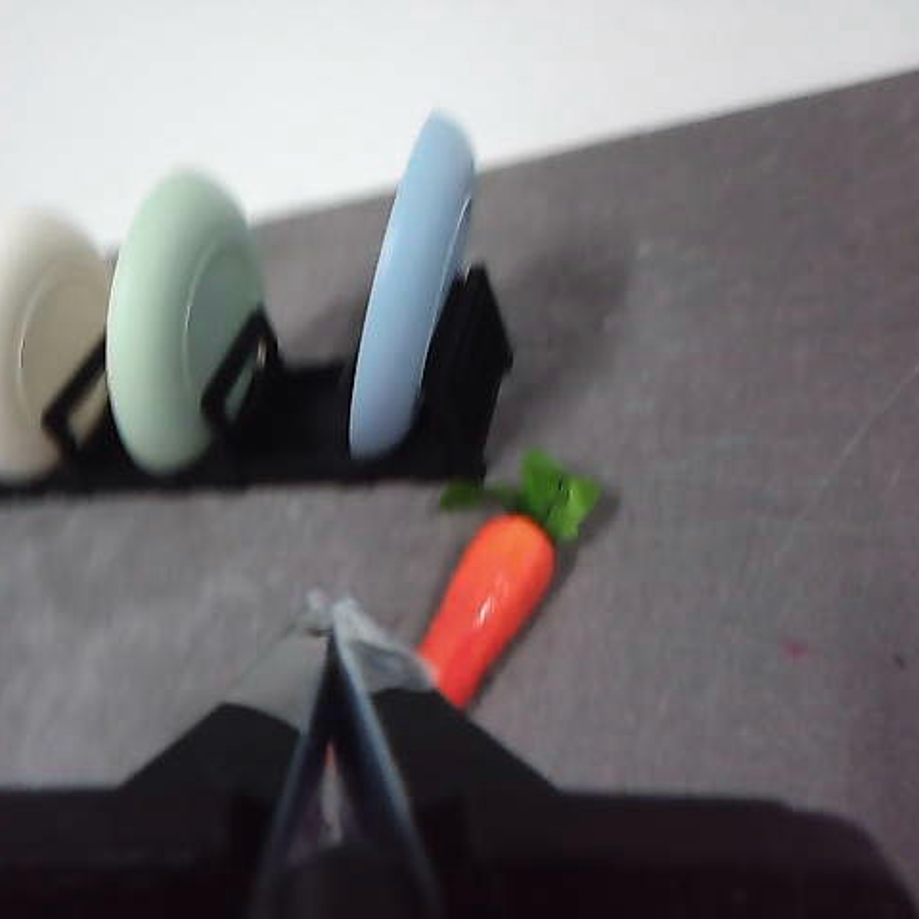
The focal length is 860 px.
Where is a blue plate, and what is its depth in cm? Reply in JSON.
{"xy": [429, 215], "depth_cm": 40.0}
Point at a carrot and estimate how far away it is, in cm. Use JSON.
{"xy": [506, 565], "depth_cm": 40.9}
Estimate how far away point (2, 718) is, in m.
0.51
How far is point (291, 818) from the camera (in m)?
0.09
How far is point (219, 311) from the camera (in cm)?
53.3
